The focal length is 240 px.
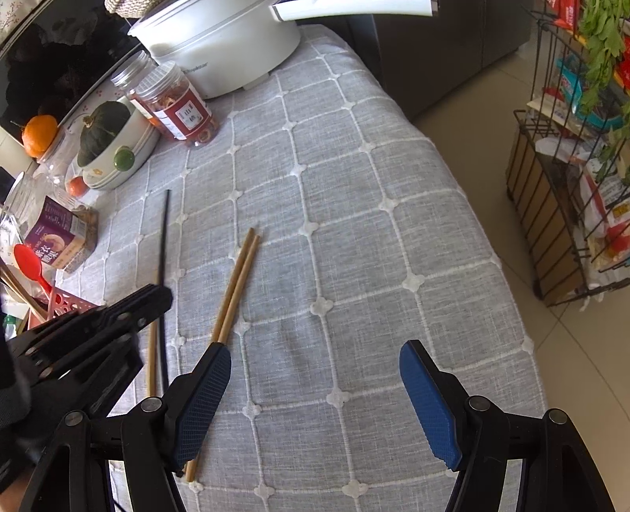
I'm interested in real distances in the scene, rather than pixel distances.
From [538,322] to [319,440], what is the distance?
18.59 inches

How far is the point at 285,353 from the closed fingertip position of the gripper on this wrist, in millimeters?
96

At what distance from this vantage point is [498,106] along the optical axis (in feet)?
1.933

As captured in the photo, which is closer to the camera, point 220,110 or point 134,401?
point 134,401

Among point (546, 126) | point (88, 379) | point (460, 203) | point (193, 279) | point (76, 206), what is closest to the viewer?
point (88, 379)

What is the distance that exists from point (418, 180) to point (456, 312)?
0.118 meters

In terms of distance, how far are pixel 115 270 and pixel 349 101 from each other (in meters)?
0.358

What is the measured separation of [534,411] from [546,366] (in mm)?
376

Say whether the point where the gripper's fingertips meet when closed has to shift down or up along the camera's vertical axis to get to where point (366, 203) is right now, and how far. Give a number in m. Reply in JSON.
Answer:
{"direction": "up", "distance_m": 0.089}

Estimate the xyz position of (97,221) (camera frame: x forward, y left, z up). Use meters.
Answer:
(0.365, 0.354, 0.070)

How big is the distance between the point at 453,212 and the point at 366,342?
0.126 meters

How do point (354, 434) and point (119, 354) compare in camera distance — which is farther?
point (354, 434)

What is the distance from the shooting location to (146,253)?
305mm

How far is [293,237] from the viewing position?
25.2 centimetres

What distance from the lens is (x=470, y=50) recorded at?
526 millimetres

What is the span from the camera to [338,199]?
0.253 metres

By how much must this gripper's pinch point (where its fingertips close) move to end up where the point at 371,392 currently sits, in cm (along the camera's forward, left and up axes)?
(5.6, -3.7, -5.3)

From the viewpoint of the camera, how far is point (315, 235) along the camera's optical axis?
246mm

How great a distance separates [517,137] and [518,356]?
0.418 m

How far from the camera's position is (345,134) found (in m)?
0.279

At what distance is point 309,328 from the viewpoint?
0.218 meters

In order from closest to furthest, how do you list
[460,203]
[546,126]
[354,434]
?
[354,434], [460,203], [546,126]

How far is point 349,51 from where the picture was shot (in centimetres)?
34.5

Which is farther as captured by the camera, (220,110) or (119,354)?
(220,110)

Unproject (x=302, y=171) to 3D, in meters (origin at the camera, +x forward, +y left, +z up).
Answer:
(0.276, 0.013, 0.092)

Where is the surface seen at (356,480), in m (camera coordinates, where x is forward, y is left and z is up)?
(0.160, -0.029, -0.151)

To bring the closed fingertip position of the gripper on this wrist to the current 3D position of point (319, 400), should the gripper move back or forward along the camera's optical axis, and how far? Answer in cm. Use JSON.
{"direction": "forward", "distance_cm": 6.5}
